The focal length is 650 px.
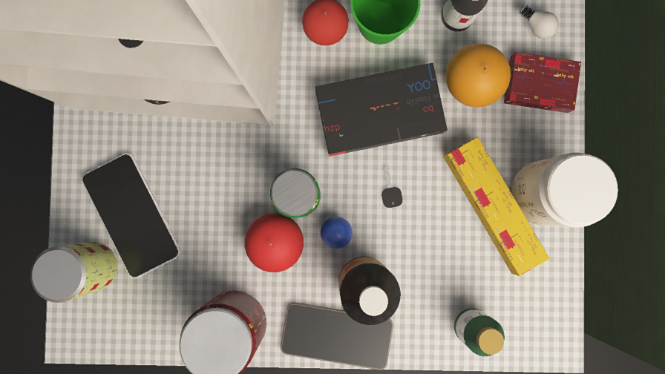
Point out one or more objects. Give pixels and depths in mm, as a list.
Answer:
- key (391,193): 889 mm
- can (73,271): 765 mm
- jar (223,334): 732 mm
- box (381,109): 860 mm

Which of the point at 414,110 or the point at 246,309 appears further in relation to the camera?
the point at 414,110

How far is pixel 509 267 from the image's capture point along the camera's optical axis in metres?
0.878

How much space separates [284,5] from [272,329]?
44.5 cm

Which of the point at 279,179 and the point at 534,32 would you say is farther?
the point at 534,32

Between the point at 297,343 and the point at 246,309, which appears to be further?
the point at 297,343

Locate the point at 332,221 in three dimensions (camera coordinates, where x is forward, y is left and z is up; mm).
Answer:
(855, 0, -45)

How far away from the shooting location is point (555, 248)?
2.921 feet

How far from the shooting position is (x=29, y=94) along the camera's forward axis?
5.211ft

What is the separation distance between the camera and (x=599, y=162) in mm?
748

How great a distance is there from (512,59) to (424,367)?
434 mm

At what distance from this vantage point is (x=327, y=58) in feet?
2.951

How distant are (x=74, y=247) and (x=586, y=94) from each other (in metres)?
0.962

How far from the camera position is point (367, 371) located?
156.5cm

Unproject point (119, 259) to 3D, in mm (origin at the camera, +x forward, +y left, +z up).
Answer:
(887, 290, -98)

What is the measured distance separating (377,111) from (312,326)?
0.299 meters

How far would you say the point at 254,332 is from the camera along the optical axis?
0.753m

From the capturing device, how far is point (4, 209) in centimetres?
157.7
